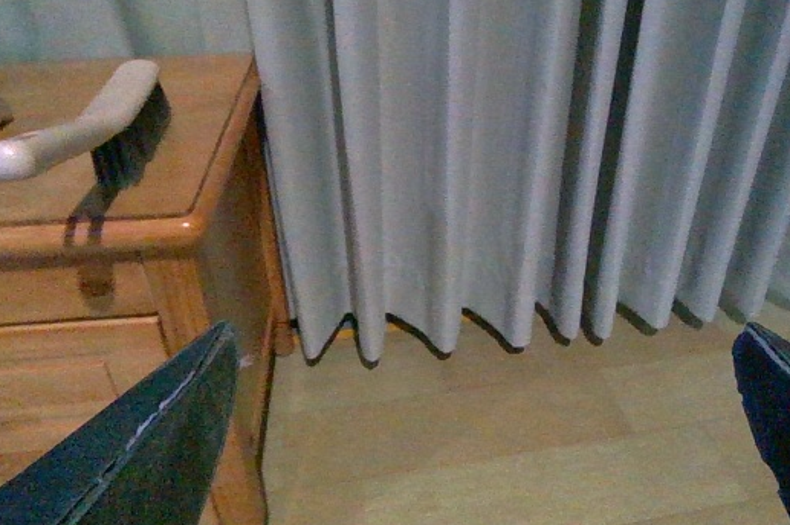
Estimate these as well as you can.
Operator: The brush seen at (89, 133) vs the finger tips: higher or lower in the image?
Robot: higher
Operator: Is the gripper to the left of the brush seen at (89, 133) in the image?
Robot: no
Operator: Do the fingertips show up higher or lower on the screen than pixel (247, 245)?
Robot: lower
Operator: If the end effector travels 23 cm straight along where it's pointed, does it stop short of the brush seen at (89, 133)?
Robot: yes
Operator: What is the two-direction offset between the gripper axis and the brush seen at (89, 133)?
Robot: left 24.6 cm; down 9.4 cm
